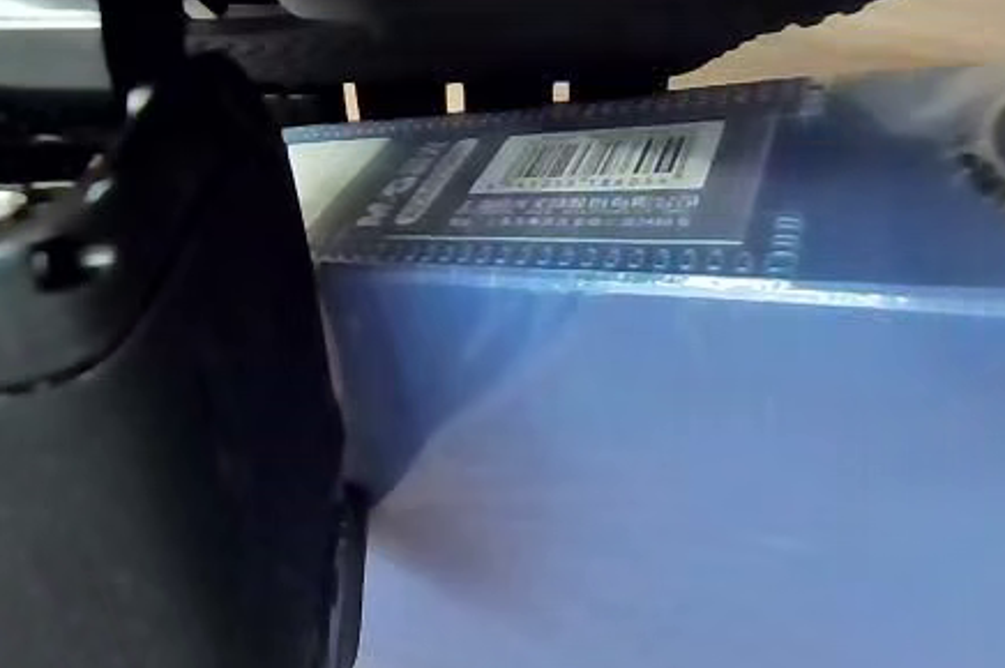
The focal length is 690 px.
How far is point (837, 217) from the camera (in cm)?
6.6
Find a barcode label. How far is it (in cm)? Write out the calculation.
Location: (667, 157)
Endpoints: (483, 172), (715, 154)
Apparent span = sqrt((715 - 483)^2 + (172 - 154)^2) = 233 px
Actual span: about 2.7 cm
Depth = focal length * actual span / apparent span = 690 * 2.7 / 233 = 8.0 cm
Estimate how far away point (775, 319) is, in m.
0.06
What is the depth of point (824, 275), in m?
0.06
